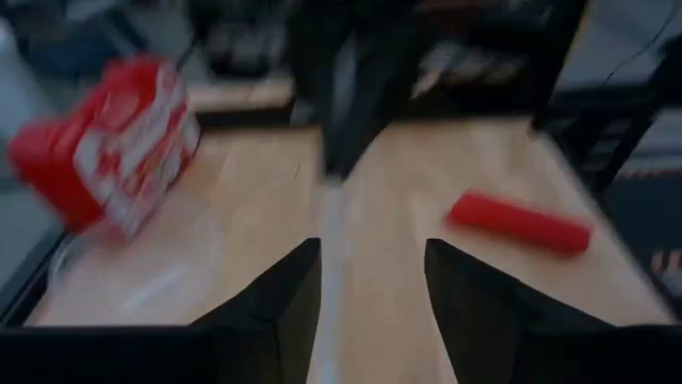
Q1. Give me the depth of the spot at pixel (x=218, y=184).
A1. That's 55.3 centimeters.

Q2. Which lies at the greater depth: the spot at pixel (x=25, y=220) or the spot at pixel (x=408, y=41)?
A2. It's the spot at pixel (x=25, y=220).

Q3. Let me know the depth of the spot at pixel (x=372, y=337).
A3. 35.9 centimeters, roughly.

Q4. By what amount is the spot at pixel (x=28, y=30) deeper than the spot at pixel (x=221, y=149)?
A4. 199.9 centimeters.

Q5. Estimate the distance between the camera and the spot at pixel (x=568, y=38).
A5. Roughly 52.3 centimeters.

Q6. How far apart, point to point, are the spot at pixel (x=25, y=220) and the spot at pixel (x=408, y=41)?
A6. Just about 223.6 centimeters.

